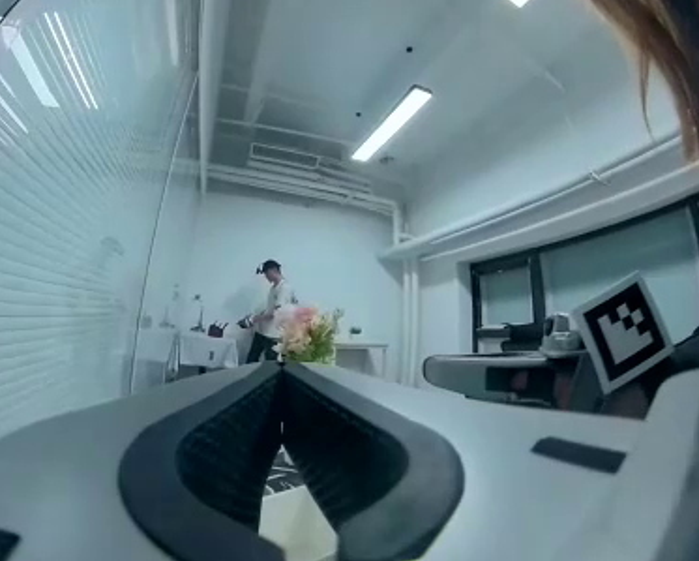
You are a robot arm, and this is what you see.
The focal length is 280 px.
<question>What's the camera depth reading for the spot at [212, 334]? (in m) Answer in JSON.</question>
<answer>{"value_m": 3.07}</answer>
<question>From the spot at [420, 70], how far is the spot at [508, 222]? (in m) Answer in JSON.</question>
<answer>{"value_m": 1.83}</answer>
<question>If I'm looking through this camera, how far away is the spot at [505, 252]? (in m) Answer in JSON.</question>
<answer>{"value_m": 3.40}</answer>
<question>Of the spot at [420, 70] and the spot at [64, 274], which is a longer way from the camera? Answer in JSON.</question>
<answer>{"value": "spot at [420, 70]"}</answer>
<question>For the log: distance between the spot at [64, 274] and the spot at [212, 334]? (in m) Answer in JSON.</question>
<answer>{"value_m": 2.93}</answer>
